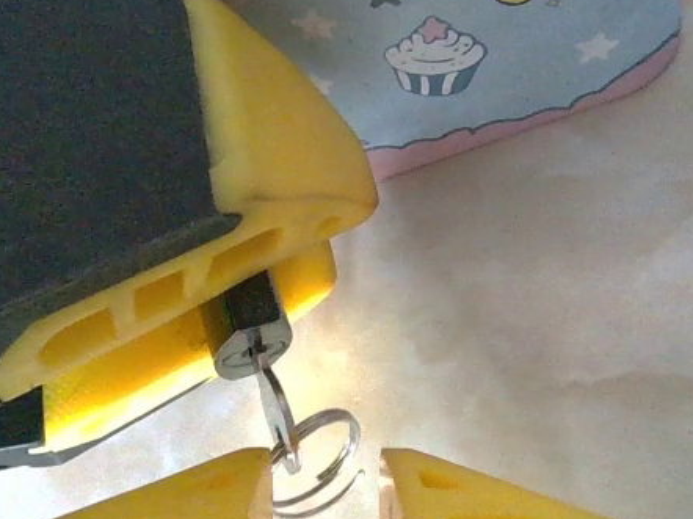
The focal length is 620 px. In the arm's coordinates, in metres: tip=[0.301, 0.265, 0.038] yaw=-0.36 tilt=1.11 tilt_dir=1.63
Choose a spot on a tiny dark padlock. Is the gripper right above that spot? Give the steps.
Tiny dark padlock: at (242, 331)
Where the gripper would land: (423, 497)
Gap right in the picture ≈ -0.008 m
Gap up in the picture ≈ 0.022 m
Picture right, in the arm's axes = (cos(yaw), sin(yaw)) = (cos(-0.36), sin(-0.36)) = (0.936, -0.352)
Picture up, in the arm's axes = (-sin(yaw), cos(yaw)) = (0.352, 0.936)
Move = gap right * picture right + gap up * picture up = -0.008 * (0.936, -0.352) + 0.022 * (0.352, 0.936) = (0.000, 0.023) m
Target = tip + move = (0.301, 0.265) + (0.000, 0.023) = (0.301, 0.288) m
Length of the move = sqrt(0.000^2 + 0.023^2) = 0.023 m
Lined up (within 0.02 m)? 0.023 >= 0.02, so no
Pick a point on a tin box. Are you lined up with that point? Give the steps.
Tin box: at (511, 21)
Where the gripper would land: (423, 497)
Gap right in the picture ≈ 0.041 m
Gap up in the picture ≈ 0.066 m
Picture right, in the arm's axes = (cos(yaw), sin(yaw)) = (cos(-0.36), sin(-0.36)) = (0.936, -0.352)
Picture up, in the arm's axes = (-sin(yaw), cos(yaw)) = (0.352, 0.936)
Move = gap right * picture right + gap up * picture up = 0.041 * (0.936, -0.352) + 0.066 * (0.352, 0.936) = (0.062, 0.047) m
Target = tip + move = (0.301, 0.265) + (0.062, 0.047) = (0.363, 0.312) m
Length of the move = sqrt(0.062^2 + 0.047^2) = 0.078 m
Lined up (within 0.02 m)? 0.078 >= 0.02, so no
